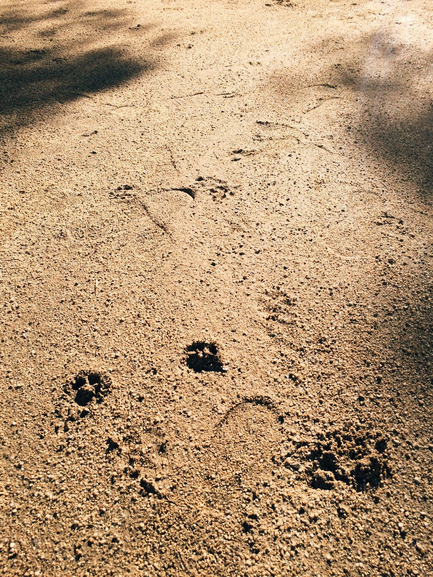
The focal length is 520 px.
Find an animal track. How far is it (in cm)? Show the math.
Location: (88, 387)
Opposite edges: (66, 392), (111, 382)
Span in pixels = √((111 - 66)² + (392 - 382)²) = 46 px
Real span ≈ 6.0 cm
Depth = focal length × real span / span in pixels = 520 × 6.0 / 46 = 67.8 cm
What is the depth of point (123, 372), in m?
0.691
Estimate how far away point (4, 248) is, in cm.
84.5
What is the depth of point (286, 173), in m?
0.951
